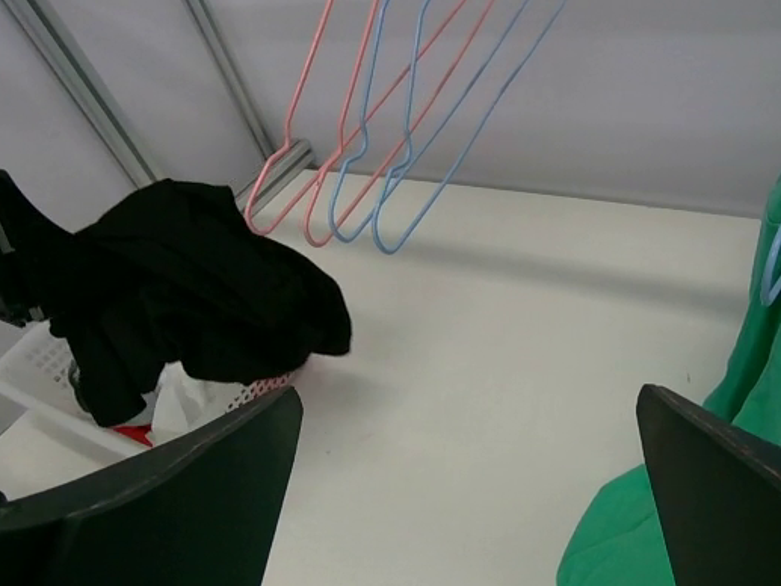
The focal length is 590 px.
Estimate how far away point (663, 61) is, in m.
0.722
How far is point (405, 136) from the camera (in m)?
0.970
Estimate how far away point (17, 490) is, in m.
0.705
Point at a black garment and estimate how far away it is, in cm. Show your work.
Location: (169, 278)
Edges: (152, 185), (211, 380)
Span in pixels = sqrt((211 - 152)**2 + (380 - 185)**2) = 204 px
Real span ~ 14.8 cm
Depth = focal length * real span / span in pixels = 590 * 14.8 / 204 = 42.8 cm
